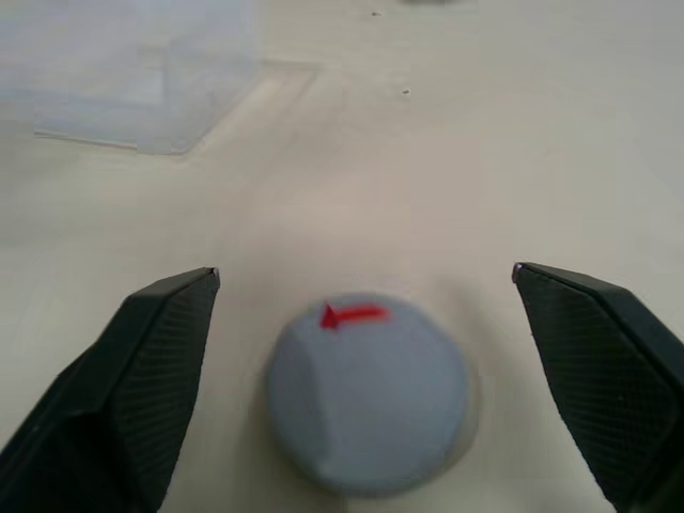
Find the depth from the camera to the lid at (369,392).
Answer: about 3.9 inches
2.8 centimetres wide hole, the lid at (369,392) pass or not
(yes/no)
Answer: no
